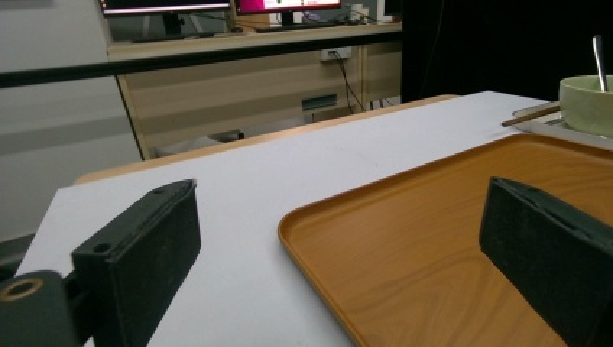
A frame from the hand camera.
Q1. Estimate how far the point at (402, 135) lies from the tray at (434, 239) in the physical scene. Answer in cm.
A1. I'd say 25.3cm.

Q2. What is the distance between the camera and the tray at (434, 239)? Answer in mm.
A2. Somewhere near 253mm.

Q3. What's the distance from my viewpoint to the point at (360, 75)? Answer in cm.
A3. It's roughly 167.4cm from the lens.

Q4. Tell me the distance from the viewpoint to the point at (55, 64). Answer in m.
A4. Roughly 1.107m from the viewpoint.

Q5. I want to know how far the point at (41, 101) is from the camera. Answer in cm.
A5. Maybe 111.0cm.

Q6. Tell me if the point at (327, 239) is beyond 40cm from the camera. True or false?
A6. false

